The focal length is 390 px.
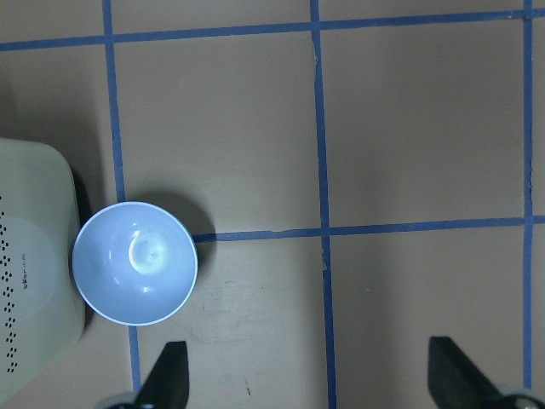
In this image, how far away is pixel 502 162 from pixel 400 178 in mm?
120

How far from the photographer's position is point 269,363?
0.484 m

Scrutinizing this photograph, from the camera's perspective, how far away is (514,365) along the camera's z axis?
0.480 metres

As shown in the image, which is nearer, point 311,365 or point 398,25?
point 398,25

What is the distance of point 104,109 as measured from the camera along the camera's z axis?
46.2 cm

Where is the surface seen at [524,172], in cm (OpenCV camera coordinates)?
(29.3, -3.9, 46.1)

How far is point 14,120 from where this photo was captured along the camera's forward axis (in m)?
0.464

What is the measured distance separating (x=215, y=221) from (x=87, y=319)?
20.1 centimetres

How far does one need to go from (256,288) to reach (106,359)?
20.7cm

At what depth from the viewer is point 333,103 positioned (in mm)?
458

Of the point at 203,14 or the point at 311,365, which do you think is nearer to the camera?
the point at 203,14

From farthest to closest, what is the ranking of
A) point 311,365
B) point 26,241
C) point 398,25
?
point 311,365 > point 398,25 > point 26,241

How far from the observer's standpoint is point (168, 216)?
16.72 inches

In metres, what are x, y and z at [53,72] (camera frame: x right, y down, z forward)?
(-0.258, -0.155, 0.459)

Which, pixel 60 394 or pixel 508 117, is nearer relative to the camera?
pixel 508 117

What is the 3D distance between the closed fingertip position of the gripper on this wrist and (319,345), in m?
0.343

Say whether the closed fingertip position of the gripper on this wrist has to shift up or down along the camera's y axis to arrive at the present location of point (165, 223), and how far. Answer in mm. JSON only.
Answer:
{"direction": "up", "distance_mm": 37}

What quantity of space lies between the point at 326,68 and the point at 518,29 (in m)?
0.223

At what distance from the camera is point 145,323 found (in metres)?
0.428

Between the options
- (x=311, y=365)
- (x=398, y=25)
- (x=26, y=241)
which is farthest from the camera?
(x=311, y=365)

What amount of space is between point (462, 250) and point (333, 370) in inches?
8.38

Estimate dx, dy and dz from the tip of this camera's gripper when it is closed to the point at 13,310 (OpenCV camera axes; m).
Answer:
(-0.238, 0.032, 0.178)

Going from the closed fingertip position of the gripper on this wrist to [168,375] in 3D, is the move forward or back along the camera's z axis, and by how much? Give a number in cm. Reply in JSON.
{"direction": "back", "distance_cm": 4.0}

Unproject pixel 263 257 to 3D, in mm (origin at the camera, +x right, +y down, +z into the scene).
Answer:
(-13, 62, 474)

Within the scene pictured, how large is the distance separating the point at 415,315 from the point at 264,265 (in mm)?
193

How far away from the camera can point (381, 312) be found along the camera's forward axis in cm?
47.7

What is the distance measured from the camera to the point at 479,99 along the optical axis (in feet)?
1.494
